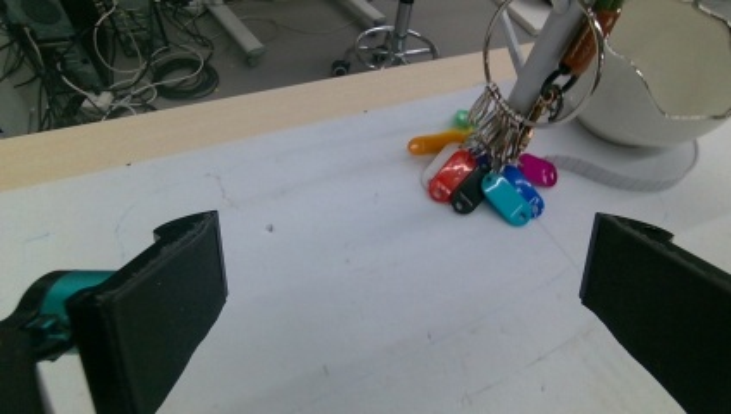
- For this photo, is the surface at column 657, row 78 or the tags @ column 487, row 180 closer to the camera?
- I'd say the tags @ column 487, row 180.
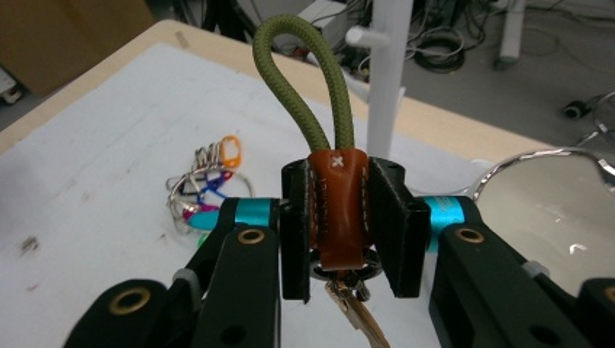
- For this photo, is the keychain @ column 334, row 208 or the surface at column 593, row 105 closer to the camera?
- I'd say the keychain @ column 334, row 208.
